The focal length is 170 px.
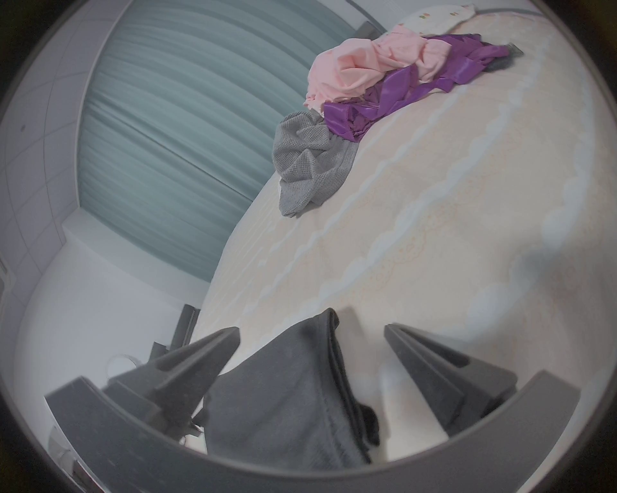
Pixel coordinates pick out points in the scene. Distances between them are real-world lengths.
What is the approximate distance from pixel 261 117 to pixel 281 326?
1.45m

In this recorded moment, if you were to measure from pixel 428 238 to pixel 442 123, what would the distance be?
13.0 cm

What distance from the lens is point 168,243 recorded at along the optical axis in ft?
5.81

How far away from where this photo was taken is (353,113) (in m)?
0.22

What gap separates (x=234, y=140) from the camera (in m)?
1.16

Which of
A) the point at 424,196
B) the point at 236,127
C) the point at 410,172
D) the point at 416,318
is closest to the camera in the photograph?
the point at 416,318

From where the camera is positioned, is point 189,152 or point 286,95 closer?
point 286,95

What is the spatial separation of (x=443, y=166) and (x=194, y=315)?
2.71 meters

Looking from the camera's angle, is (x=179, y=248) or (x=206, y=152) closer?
(x=206, y=152)

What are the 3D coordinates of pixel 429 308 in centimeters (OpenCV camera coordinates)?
(6.4, 3.2, 7.3)

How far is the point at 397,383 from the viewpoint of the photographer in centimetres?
6.5

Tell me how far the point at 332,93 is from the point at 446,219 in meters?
0.26

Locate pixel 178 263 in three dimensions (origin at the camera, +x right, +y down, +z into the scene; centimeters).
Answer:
(-185.7, 23.5, 201.5)

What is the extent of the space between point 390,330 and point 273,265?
0.21 m

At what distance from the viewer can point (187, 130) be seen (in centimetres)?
102.5

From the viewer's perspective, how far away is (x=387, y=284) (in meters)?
0.10

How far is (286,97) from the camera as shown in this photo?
0.98 meters

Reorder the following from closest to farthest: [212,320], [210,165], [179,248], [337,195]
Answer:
[337,195] < [212,320] < [210,165] < [179,248]

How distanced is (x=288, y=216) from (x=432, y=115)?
273 mm

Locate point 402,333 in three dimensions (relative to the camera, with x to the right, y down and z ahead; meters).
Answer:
(0.047, 0.043, 0.070)

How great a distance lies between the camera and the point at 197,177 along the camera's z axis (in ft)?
4.31

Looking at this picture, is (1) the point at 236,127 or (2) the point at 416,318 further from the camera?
(1) the point at 236,127

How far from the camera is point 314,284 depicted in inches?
6.26
